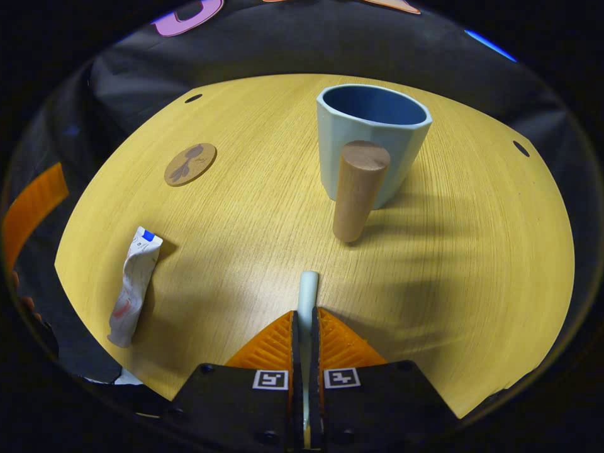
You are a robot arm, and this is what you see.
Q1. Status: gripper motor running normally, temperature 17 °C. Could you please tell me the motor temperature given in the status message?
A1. 17 °C

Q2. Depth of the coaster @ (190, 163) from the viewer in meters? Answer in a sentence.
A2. The distance from the camera to the coaster @ (190, 163) comes out to 0.225 m.

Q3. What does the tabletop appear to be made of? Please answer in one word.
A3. Wood

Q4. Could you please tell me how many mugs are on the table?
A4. Just one

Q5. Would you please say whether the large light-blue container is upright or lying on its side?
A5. Standing upright

